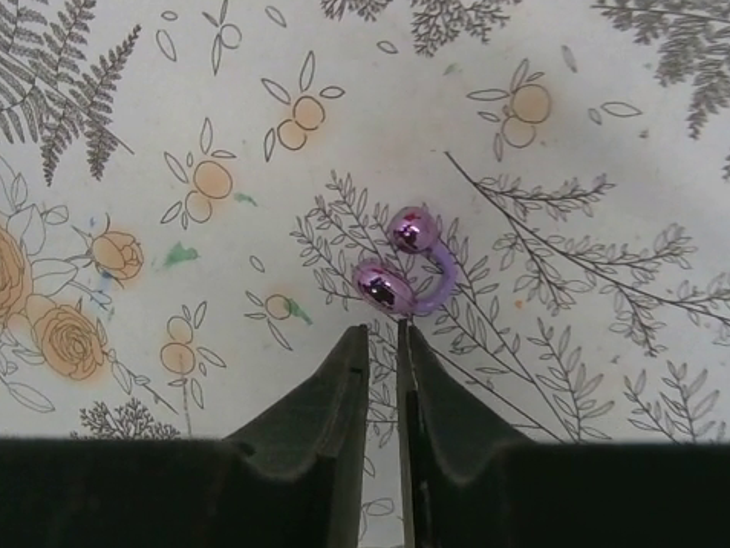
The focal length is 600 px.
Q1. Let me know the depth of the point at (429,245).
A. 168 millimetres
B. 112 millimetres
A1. A.

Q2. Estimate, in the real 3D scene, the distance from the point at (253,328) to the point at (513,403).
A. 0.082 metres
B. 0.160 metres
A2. A.

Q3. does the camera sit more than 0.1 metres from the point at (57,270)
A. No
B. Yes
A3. B.

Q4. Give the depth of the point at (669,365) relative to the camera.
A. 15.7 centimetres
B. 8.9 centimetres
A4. A.

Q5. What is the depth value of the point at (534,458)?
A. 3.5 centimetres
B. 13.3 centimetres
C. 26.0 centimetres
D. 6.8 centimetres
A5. A.

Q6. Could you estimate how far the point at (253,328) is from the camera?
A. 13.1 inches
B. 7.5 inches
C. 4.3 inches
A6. B.

